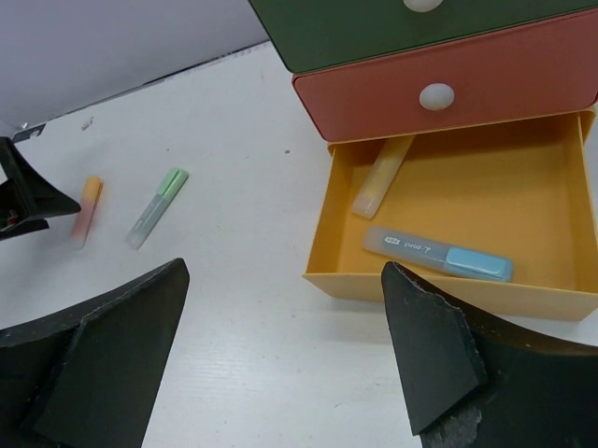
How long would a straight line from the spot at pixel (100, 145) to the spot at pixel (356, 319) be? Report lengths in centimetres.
55.0
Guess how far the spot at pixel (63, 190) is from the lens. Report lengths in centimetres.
60.6
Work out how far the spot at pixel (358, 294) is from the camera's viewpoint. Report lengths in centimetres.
29.9
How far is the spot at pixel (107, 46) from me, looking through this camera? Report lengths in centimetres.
64.3
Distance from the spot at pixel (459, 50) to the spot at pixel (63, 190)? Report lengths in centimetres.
62.9
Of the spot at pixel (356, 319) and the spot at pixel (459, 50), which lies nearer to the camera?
spot at pixel (459, 50)
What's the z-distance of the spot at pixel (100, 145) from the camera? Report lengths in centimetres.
62.6
